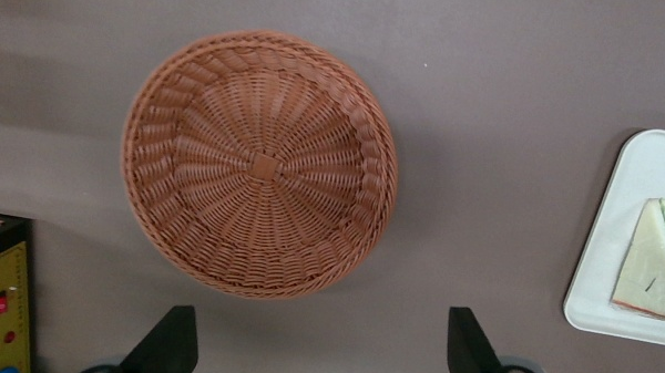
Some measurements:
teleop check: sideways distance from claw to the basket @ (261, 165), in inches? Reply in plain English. The lateral move that lines the hand up with the basket @ (261, 165) is 3.8 inches to the left.
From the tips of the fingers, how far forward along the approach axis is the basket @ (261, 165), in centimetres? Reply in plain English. Along the gripper's pointing direction, the basket @ (261, 165) lies ahead of the fingertips by 33.7 centimetres.
